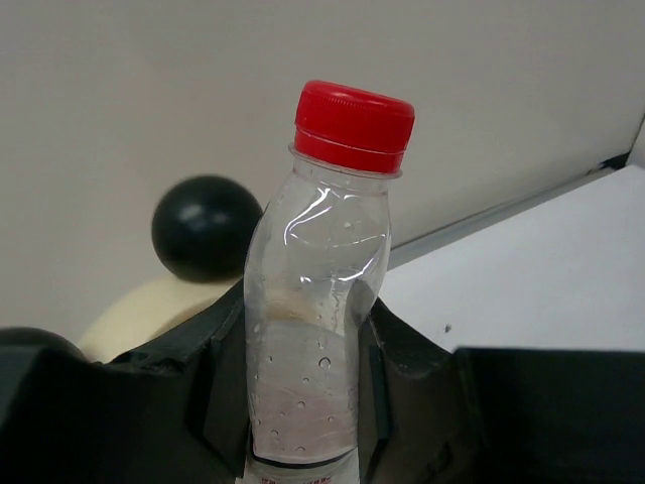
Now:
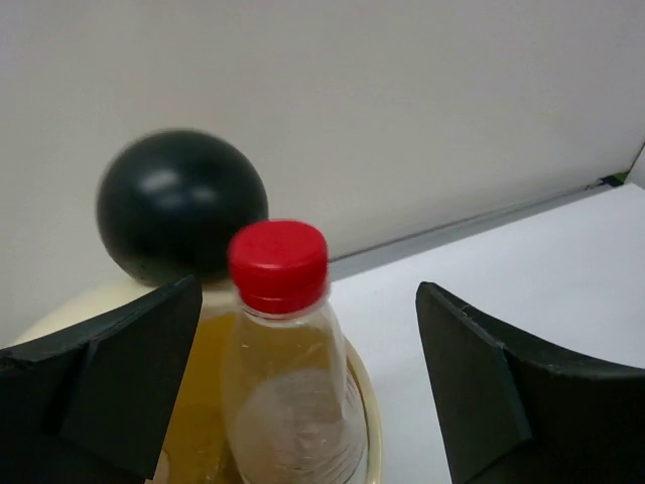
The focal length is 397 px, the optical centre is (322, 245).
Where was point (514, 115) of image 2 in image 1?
[507, 111]
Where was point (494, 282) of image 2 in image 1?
[498, 271]
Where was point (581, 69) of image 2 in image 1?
[568, 62]
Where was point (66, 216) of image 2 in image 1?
[102, 236]
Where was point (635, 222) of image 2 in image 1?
[636, 203]
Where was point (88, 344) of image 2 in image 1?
on the gripper
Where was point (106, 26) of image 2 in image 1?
[129, 71]
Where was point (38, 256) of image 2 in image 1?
[81, 273]
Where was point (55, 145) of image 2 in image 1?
[91, 176]
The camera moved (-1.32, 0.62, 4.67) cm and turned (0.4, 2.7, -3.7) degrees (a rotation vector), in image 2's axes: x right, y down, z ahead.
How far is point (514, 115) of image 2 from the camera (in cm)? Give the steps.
In image 1: (507, 111)
Lens distortion: small
With the camera's turn undone = (507, 111) rotated by (-0.4, -2.7, 3.7) degrees = (492, 128)
Parallax in x = 492 - 514 = -22 px
Pixels from centre = 492 - 322 = 170 px
Depth = (focal length * move right - pixels from centre * move ahead) / parallax = (397 * (-1.32) - 170 * 4.67) / (-22) = (-524.04 - 793.9) / (-22) = -1317.94 / (-22) = 59.9 cm
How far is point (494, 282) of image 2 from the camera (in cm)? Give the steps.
In image 1: (498, 271)
Lens distortion: small
With the camera's turn undone = (498, 271) rotated by (-0.4, -2.7, 3.7) degrees = (474, 284)
Parallax in x = 474 - 494 = -20 px
Pixels from centre = 474 - 322 = 152 px
Depth = (focal length * move right - pixels from centre * move ahead) / parallax = (397 * (-1.32) - 152 * 4.67) / (-20) = (-524.04 - 709.84) / (-20) = -1233.88 / (-20) = 61.7 cm
